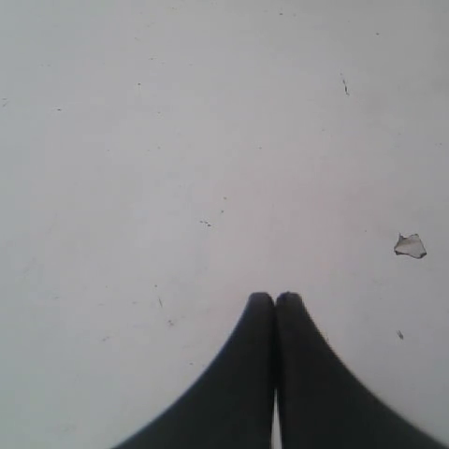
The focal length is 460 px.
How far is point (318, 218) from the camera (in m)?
0.33
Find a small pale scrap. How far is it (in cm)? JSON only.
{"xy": [410, 245], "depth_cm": 31.3}
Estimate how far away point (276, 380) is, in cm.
9.4
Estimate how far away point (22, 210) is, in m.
0.34
